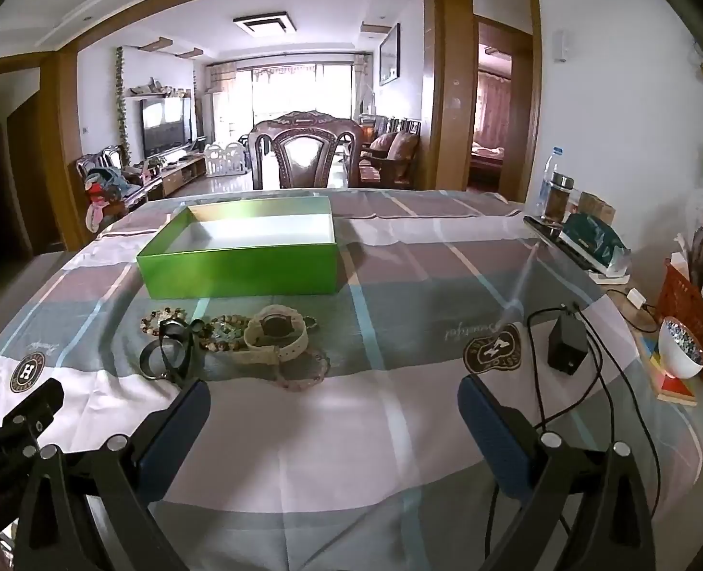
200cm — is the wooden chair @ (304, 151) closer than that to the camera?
Yep
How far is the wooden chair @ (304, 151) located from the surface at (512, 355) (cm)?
The distance is about 104cm.
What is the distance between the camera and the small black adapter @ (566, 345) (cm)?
Its depth is about 27cm.
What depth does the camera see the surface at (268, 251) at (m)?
Somewhere near 0.35m.
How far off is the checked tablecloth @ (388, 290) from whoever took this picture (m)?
Approximately 0.41m.
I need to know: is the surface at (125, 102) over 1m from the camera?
Yep
